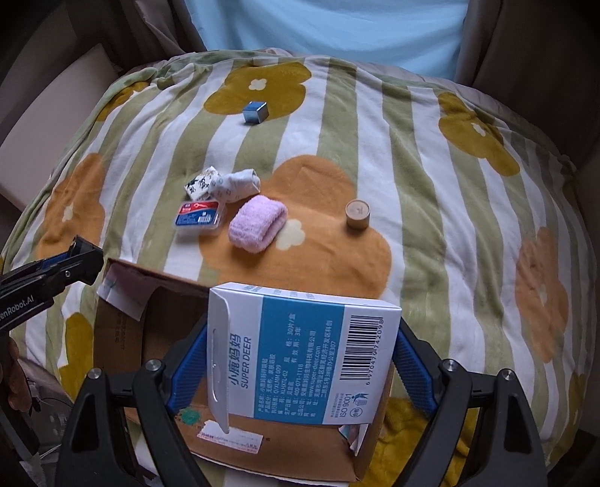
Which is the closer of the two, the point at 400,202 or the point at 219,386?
the point at 219,386

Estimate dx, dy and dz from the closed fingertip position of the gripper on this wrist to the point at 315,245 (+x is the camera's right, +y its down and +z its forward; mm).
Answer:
(18, -49, 175)

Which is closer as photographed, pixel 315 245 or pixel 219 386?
pixel 219 386

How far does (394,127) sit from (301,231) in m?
0.314

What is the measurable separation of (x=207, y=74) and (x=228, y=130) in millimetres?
281

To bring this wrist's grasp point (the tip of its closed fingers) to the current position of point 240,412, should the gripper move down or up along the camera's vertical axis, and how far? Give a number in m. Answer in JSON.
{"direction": "down", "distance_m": 0.035}

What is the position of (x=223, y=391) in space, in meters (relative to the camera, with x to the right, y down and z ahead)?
(-0.033, 0.058, 0.081)

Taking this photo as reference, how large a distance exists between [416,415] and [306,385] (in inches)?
8.99

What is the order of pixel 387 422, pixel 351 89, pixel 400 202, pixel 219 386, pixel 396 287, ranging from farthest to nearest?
pixel 351 89 > pixel 400 202 > pixel 396 287 > pixel 387 422 > pixel 219 386

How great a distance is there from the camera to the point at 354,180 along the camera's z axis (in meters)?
0.347

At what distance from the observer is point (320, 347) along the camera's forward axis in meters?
0.088

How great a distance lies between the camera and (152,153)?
1.207 ft

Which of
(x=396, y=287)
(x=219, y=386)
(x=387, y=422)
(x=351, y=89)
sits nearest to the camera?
(x=219, y=386)

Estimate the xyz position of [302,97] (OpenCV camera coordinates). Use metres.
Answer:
(0.004, -0.346, 0.422)

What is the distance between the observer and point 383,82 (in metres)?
0.443

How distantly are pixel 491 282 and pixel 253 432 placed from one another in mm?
393

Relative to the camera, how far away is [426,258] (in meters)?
0.291

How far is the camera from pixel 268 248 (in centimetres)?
30.4

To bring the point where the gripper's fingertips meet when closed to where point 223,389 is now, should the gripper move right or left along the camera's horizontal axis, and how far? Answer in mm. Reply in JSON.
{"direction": "left", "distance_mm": 33}

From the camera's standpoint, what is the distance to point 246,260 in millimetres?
299

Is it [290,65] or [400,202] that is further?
[290,65]

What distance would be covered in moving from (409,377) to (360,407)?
29 mm

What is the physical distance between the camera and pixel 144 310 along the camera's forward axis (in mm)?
268

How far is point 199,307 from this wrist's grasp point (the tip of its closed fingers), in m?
0.198

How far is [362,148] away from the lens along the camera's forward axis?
37.1 cm

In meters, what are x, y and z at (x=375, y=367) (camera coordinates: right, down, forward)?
(0.033, 0.050, 0.090)

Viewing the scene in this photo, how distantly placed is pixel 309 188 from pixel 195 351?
1.012ft
